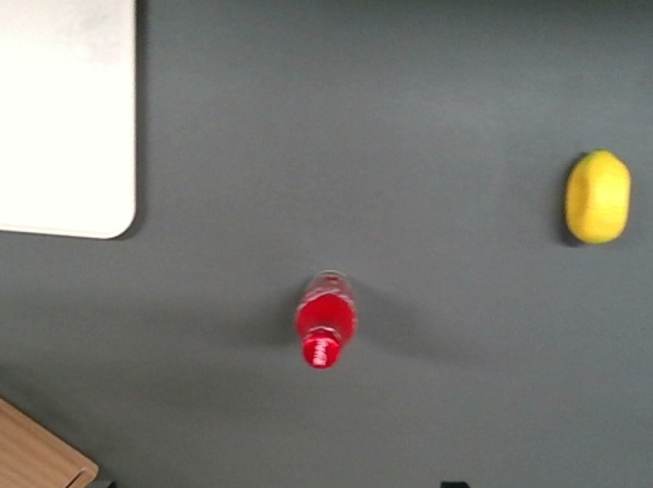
(1) How long is the lemon in actual size? Reply in plain English.
Solution: The real-world length of the lemon comes to approximately 8.5 cm.
(2) camera to the red bottle distance pls
Reply in plain English.
Solution: The distance from the camera to the red bottle comes out to 44.1 cm.
(3) Tell me the distance from the viewpoint to the lemon. Reply in plain English.
Solution: The distance from the camera to the lemon is 49.1 cm.
